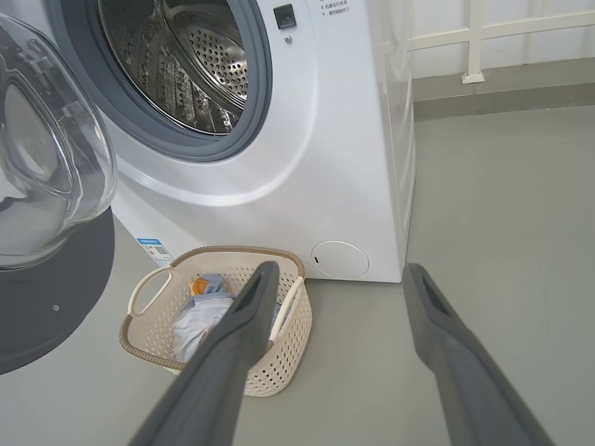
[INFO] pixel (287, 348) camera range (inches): 18
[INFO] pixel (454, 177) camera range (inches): 29
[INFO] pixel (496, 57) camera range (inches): 39
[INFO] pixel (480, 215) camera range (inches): 25
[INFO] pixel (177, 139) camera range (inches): 20
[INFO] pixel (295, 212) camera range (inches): 20
